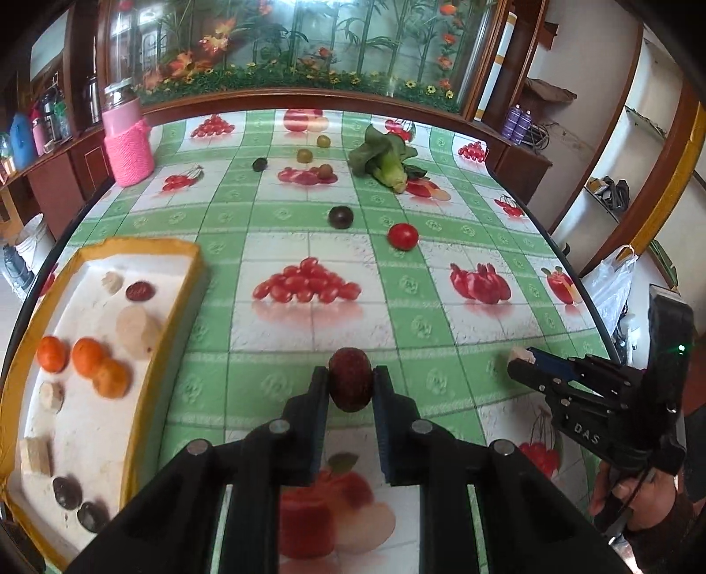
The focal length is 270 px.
Operator: Point [418, 107] vs point [346, 240]: is the first one nearer the camera?
Robot: no
Operator: How far apart are point [418, 107] and point [561, 441] in real space, point to point?
Robot: 1341 millimetres
Operator: what depth is point [566, 187] at
Robot: 1063 millimetres
